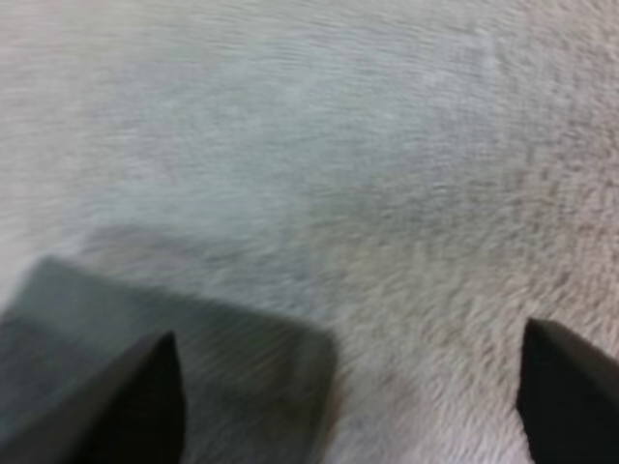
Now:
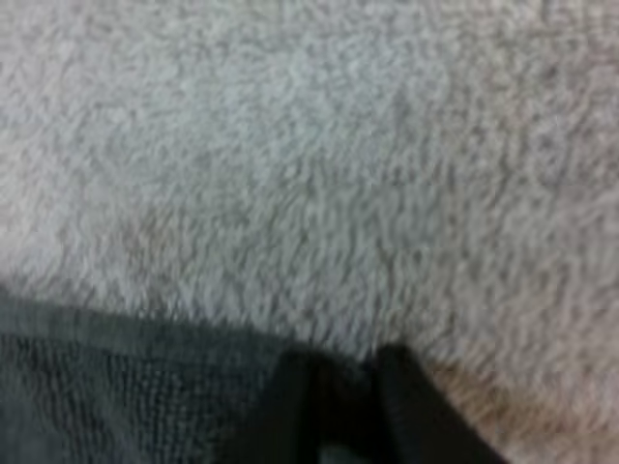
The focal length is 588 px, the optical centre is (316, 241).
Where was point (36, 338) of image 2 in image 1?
out of view
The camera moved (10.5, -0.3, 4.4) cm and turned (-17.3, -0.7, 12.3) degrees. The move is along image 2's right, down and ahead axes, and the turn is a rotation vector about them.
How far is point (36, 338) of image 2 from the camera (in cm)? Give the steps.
Match in image 1: out of view, so can't triangulate
Depth by eye ~ 12.5 cm
